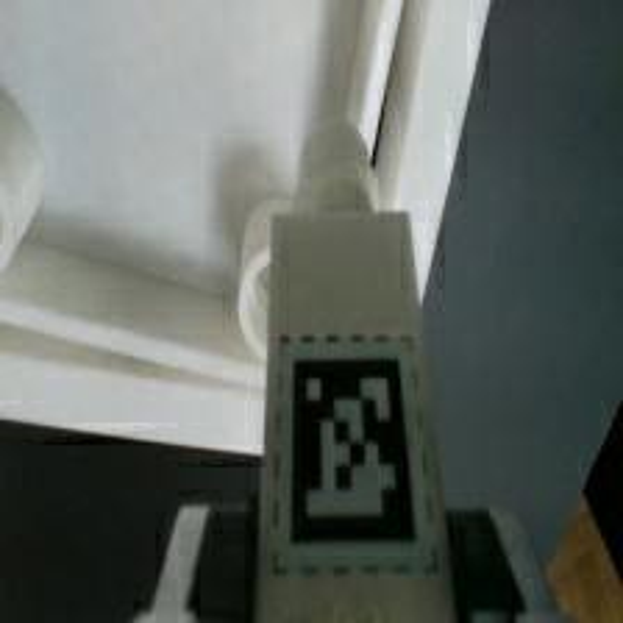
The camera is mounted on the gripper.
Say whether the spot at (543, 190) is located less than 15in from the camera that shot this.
yes
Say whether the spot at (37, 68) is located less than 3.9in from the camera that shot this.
no
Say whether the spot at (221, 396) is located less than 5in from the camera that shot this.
no
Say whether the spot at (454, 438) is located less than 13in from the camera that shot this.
yes
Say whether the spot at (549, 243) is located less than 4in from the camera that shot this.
no
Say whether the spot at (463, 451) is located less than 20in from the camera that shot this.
yes
